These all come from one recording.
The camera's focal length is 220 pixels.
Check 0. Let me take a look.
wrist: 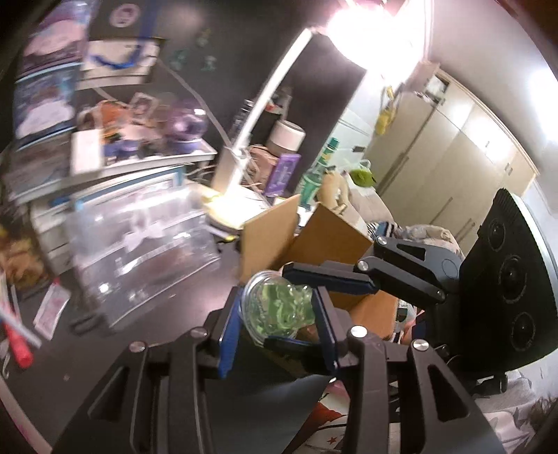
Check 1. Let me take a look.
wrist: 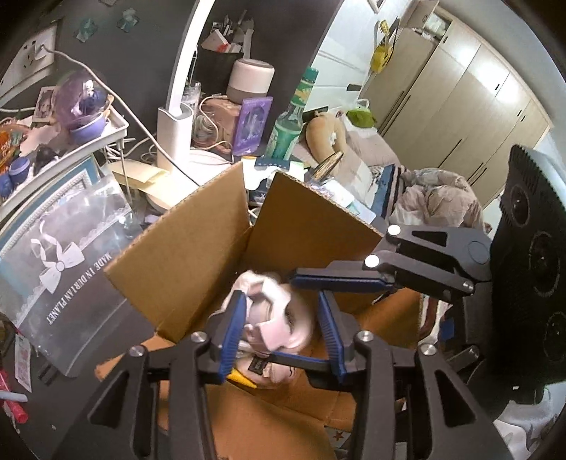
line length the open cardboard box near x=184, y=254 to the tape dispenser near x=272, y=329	98 millimeters
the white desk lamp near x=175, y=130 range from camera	276 millimeters
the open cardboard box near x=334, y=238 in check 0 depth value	312 millimeters
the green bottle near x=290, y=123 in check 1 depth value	341 millimeters
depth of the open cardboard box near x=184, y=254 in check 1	141 millimeters
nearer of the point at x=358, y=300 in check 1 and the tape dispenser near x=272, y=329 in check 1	the tape dispenser near x=272, y=329 in check 1
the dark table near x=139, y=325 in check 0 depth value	236 millimeters
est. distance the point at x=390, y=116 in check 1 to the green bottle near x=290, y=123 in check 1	2366 millimeters
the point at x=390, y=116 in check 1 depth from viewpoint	1969 millimeters
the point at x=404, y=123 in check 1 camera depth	1924 millimeters
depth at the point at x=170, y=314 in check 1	145 millimeters
